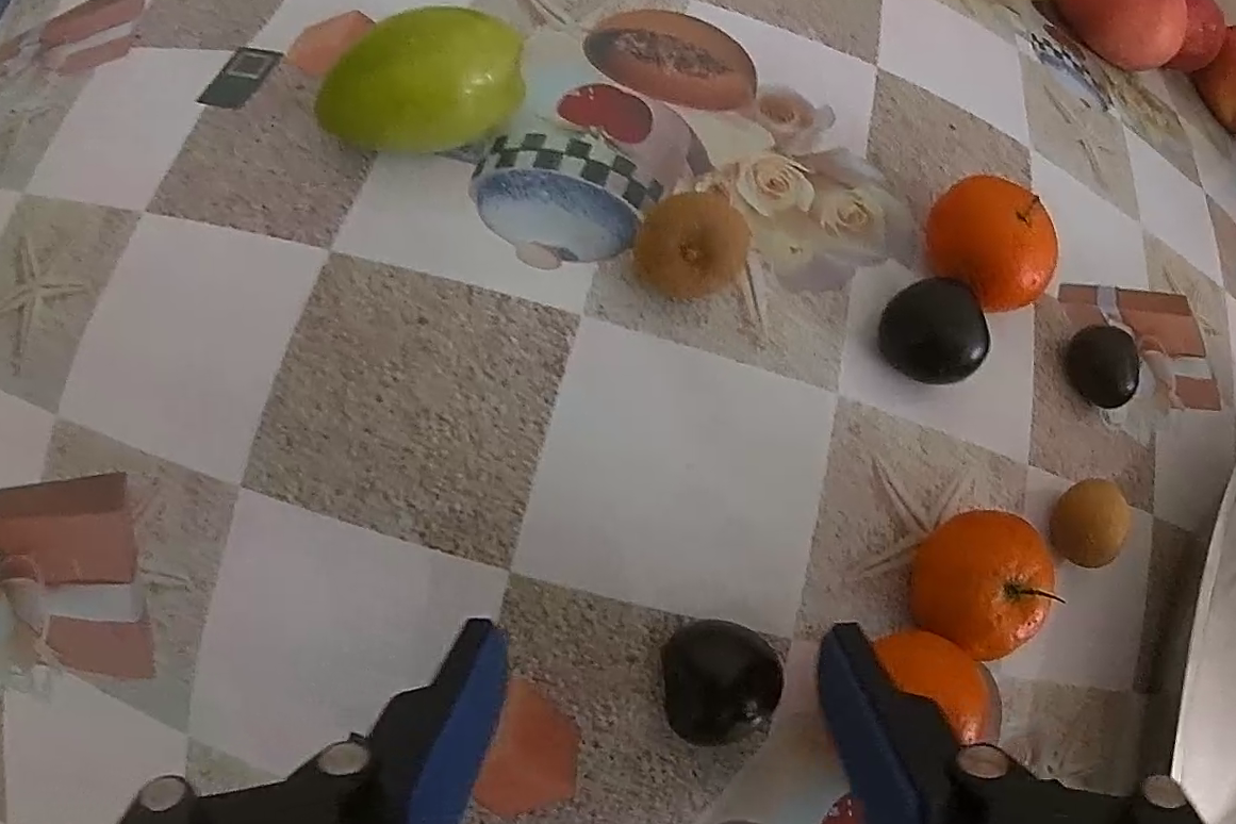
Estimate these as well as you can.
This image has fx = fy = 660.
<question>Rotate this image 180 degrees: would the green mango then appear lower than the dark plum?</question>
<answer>yes</answer>
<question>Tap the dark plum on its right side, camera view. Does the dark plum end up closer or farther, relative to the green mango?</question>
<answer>closer</answer>
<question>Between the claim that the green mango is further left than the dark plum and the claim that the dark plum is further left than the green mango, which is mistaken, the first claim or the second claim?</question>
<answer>the second claim</answer>
